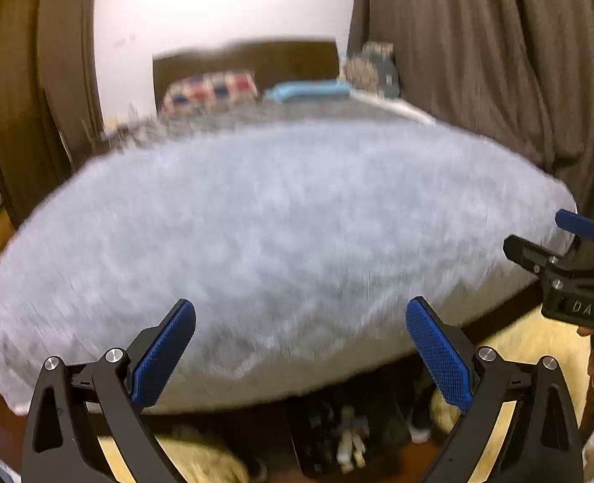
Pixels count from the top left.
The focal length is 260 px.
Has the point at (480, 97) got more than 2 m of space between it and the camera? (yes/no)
No
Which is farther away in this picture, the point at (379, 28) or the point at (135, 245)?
point at (379, 28)
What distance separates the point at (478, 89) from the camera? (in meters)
0.824
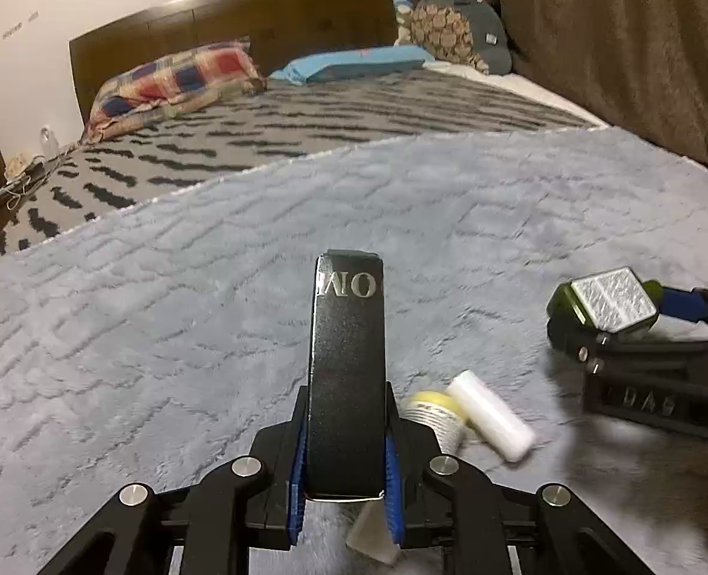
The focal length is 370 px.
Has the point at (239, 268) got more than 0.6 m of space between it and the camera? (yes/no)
No
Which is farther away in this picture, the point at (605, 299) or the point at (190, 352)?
point at (190, 352)
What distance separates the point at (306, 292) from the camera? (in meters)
0.278
